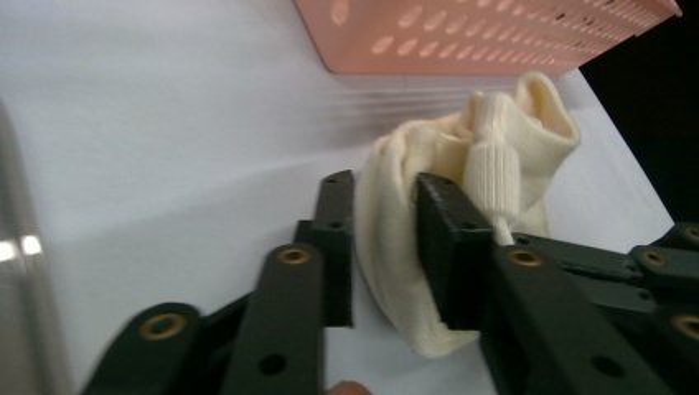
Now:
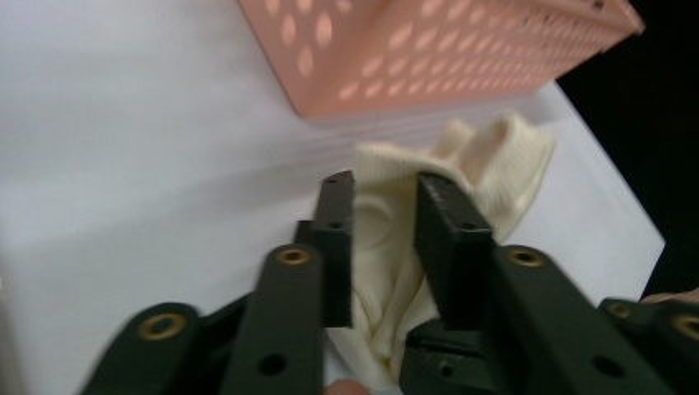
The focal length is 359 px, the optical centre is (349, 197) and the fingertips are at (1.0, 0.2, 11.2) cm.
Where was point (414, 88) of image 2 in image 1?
[444, 51]
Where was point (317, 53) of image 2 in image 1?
[352, 1]
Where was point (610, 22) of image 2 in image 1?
[649, 2]
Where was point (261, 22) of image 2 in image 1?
out of view
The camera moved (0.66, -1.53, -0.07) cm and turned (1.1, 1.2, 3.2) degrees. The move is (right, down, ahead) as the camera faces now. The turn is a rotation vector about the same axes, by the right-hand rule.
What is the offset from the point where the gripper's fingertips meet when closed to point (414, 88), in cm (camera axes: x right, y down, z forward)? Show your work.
Same point in image 1: (444, 51)
Lens distortion: small
Corrected for the turn = (444, 51) rotated by (-1.1, -1.2, -3.2) degrees = (427, 55)
Parallax in y = 55 − 88 = -33 px
Pixels from centre = 55 − 197 = -142 px
Depth = (focal length × move down − pixels from centre × move ahead) ÷ parallax = (359 × (-1.53) − (-142) × (-0.07)) ÷ (-33) = (-549.27 − 9.94) ÷ (-33) = -559.21 ÷ (-33) = 16.9 cm
Right of the camera = (x − centre x) × depth ÷ focal length = (414 − 349) × 16.9 ÷ 359 = 3.1 cm
Down from the camera = (y − centre y) × depth ÷ focal length = (88 − 197) × 16.9 ÷ 359 = -5.1 cm
From the fingertips = (right, down, depth) − fingertips = (3.1, -5.1, 16.9) − (1.0, 0.2, 11.2) = (2.1, -5.3, 5.7) cm
Between the fingers? no
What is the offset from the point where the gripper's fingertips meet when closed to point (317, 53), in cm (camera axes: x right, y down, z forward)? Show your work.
Same point in image 1: (352, 1)
Lens distortion: small
Corrected for the turn = (352, 1) rotated by (-1.1, -1.2, -3.2) degrees = (334, 10)
Parallax in y = 10 − 53 = -43 px
Pixels from centre = 10 − 197 = -187 px
Depth = (focal length × move down − pixels from centre × move ahead) ÷ parallax = (359 × (-1.53) − (-187) × (-0.07)) ÷ (-43) = (-549.27 − 13.09) ÷ (-43) = -562.36 ÷ (-43) = 13.1 cm
Right of the camera = (x − centre x) × depth ÷ focal length = (317 − 349) × 13.1 ÷ 359 = -1.2 cm
Down from the camera = (y − centre y) × depth ÷ focal length = (53 − 197) × 13.1 ÷ 359 = -5.3 cm
From the fingertips = (right, down, depth) − fingertips = (-1.2, -5.3, 13.1) − (1.0, 0.2, 11.2) = (-2.2, -5.5, 1.9) cm
Between the fingers? no
